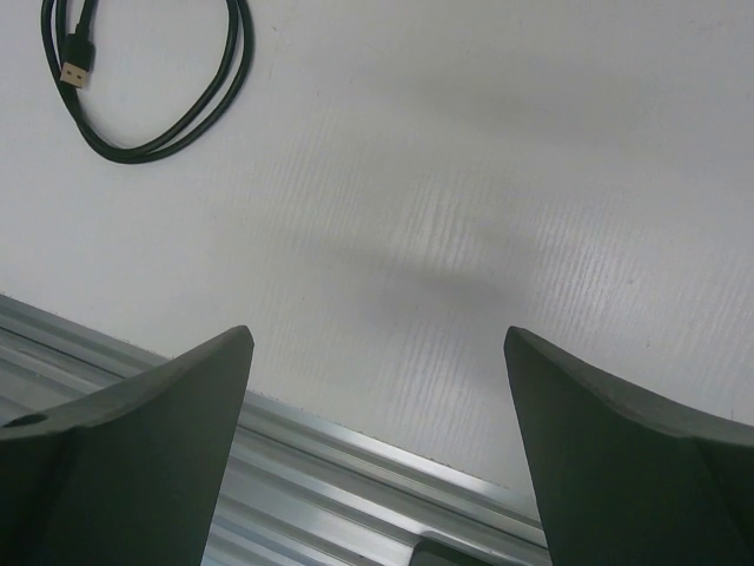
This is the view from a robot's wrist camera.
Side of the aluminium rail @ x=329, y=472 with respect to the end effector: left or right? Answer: left
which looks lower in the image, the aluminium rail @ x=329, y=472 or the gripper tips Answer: the aluminium rail @ x=329, y=472
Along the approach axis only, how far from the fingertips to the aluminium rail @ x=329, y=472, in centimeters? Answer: 1.6cm
